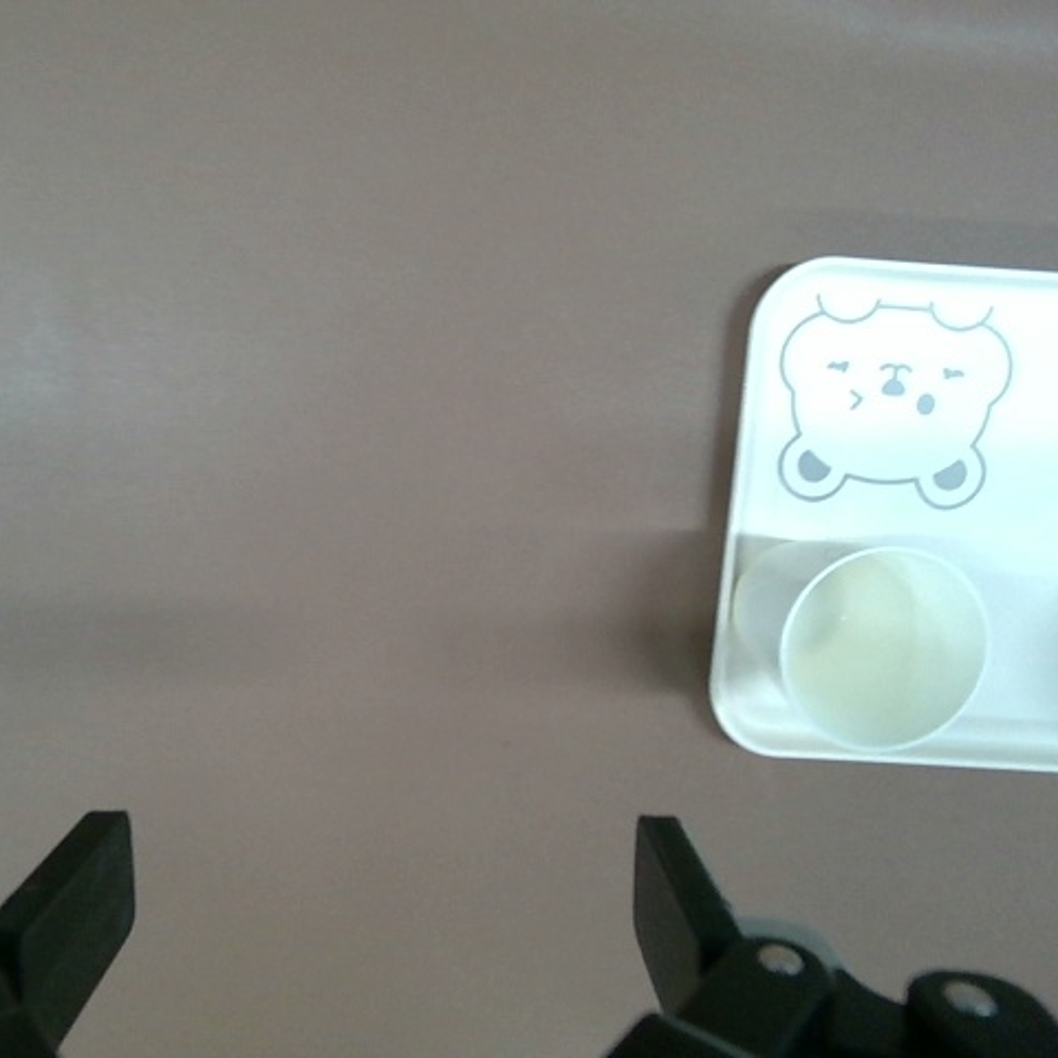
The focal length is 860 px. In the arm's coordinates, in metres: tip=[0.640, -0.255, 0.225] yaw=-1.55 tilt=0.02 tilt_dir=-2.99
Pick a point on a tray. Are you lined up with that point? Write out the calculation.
Tray: at (942, 408)
Going straight down, the gripper lands at: (413, 620)
Error right in the picture ≈ 0.236 m
Error up in the picture ≈ 0.092 m
Picture right, in the arm's axes = (cos(yaw), sin(yaw)) = (cos(-1.55), sin(-1.55)) = (0.021, -1.000)
Picture up, in the arm's axes = (-sin(yaw), cos(yaw)) = (1.000, 0.021)
Move = error right × picture right + error up × picture up = 0.236 × (0.021, -1.000) + 0.092 × (1.000, 0.021) = (0.097, -0.234) m
Target = tip + move = (0.640, -0.255) + (0.097, -0.234) = (0.737, -0.489) m
Distance to move = √(0.097² + (-0.234)²) = 0.253 m
Lined up (within 0.02 m)? 0.253 ≥ 0.02, so no
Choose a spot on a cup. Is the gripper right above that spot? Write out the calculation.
Cup: at (867, 633)
Going straight down, the gripper lands at: (413, 620)
Error right in the picture ≈ 0.204 m
Error up in the picture ≈ -0.008 m
Picture right, in the arm's axes = (cos(yaw), sin(yaw)) = (cos(-1.55), sin(-1.55)) = (0.021, -1.000)
Picture up, in the arm's axes = (-sin(yaw), cos(yaw)) = (1.000, 0.021)
Move = error right × picture right + error up × picture up = 0.204 × (0.021, -1.000) + (-0.008) × (1.000, 0.021) = (-0.004, -0.204) m
Target = tip + move = (0.640, -0.255) + (-0.004, -0.204) = (0.636, -0.459) m
Distance to move = √((-0.004)² + (-0.204)²) = 0.204 m
Lined up (within 0.02 m)? 0.204 ≥ 0.02, so no
